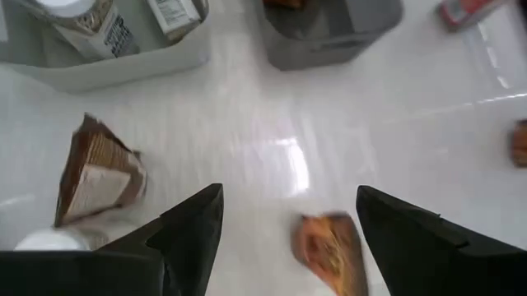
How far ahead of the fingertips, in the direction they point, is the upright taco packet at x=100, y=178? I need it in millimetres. 88mm
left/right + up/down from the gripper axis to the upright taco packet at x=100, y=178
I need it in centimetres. left by 14cm, then down by 4cm
